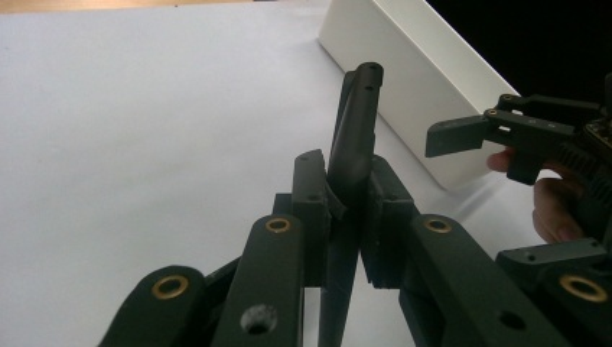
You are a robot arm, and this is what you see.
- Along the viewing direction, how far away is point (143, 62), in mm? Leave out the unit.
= 297
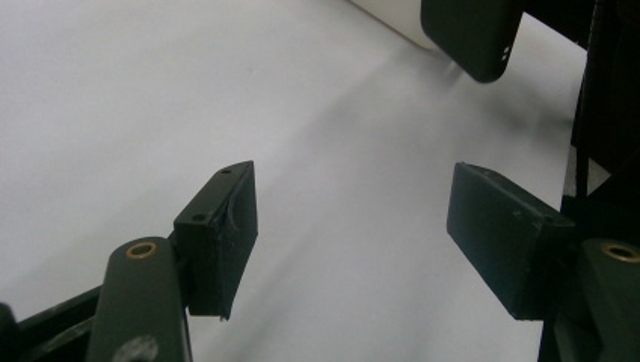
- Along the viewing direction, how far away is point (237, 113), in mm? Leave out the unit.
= 212
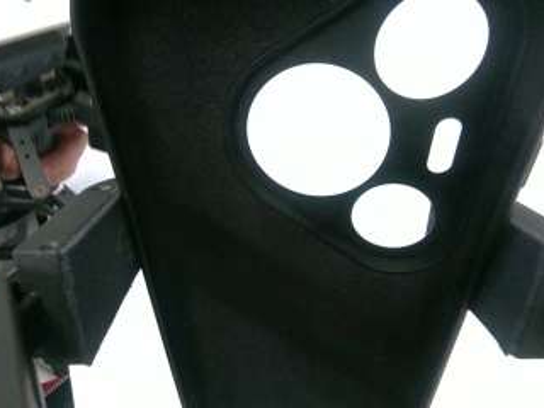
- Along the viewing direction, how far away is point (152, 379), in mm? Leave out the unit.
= 247
